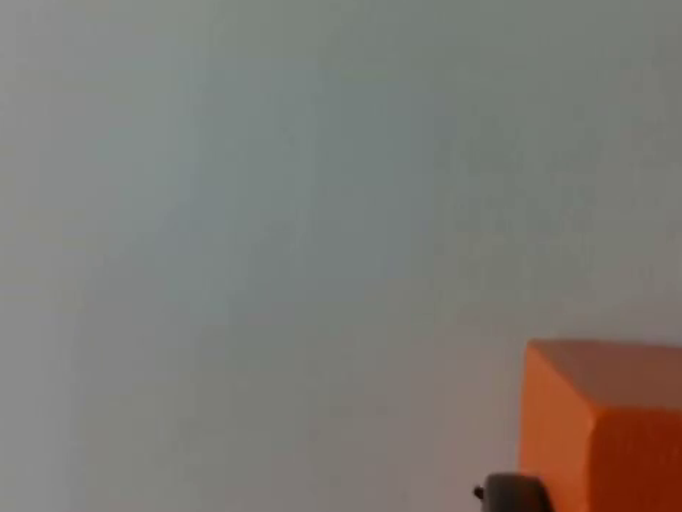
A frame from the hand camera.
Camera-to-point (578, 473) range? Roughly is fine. Estimated at 0.09 meters.
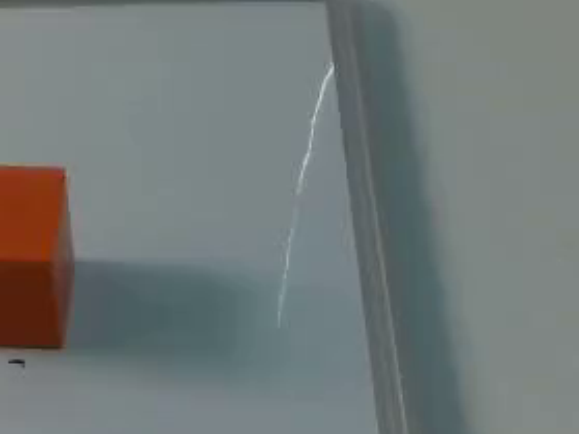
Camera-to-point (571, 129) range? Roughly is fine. Estimated at 0.59 meters.
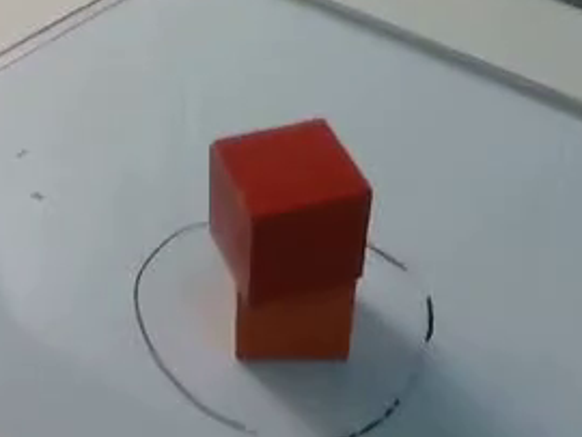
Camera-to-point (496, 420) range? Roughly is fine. Estimated at 0.54 meters.
